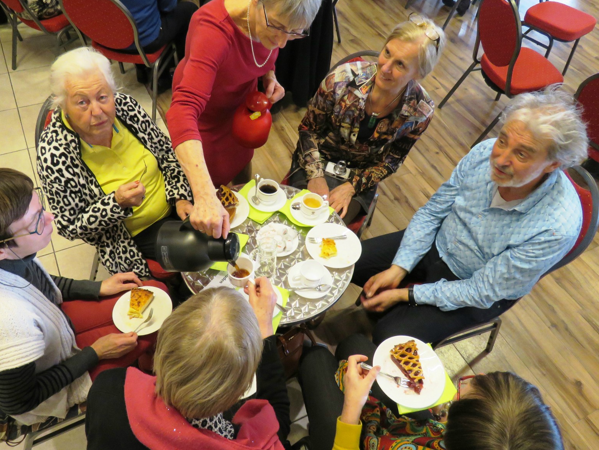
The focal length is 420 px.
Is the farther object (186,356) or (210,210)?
(210,210)

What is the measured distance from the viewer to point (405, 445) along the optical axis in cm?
128

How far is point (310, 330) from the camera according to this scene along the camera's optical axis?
7.91 ft

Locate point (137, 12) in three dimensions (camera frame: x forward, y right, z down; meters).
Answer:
(2.70, -1.07, -1.40)

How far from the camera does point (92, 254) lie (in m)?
2.52

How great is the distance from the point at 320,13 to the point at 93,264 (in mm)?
2237

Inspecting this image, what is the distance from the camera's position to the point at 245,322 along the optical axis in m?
1.03

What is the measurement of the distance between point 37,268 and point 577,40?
4.70 m

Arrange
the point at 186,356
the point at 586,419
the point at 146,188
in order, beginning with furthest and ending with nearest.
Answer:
the point at 586,419 > the point at 146,188 > the point at 186,356

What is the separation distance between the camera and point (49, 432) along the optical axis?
5.91 feet

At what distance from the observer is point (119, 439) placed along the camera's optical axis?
0.99 metres

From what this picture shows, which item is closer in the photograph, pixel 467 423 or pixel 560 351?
pixel 467 423

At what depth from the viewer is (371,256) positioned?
2225mm

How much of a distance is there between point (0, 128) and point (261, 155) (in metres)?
2.00

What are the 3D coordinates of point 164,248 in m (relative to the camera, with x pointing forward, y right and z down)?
(1.39, -0.46, 0.08)

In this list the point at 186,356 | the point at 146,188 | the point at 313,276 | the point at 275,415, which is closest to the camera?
the point at 186,356

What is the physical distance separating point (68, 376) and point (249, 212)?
93 cm

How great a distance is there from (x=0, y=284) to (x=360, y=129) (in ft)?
5.76

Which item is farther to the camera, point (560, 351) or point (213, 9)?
point (560, 351)

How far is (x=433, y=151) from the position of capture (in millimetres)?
3565

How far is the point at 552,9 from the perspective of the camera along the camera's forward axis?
12.9 feet

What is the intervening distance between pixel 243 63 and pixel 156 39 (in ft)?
4.63

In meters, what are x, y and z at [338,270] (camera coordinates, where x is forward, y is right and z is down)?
(1.75, 0.16, 0.19)
